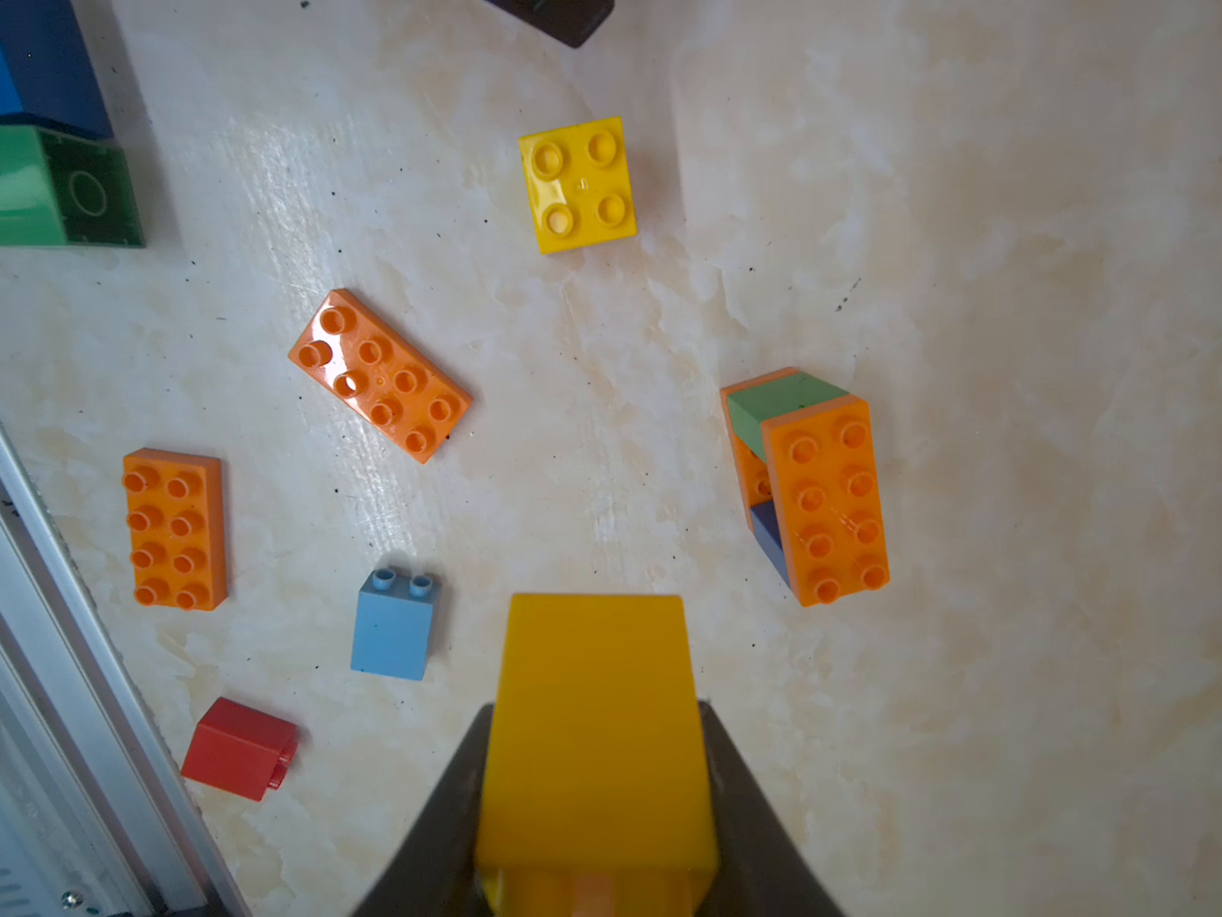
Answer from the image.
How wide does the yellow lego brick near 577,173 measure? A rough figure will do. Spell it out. thirty millimetres
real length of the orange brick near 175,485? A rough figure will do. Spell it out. sixty-three millimetres
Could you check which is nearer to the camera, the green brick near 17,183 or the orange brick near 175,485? the green brick
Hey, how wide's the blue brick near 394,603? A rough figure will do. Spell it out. thirty-two millimetres
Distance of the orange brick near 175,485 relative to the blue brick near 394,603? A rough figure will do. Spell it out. ninety-eight millimetres
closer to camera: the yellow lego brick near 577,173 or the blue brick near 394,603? the yellow lego brick
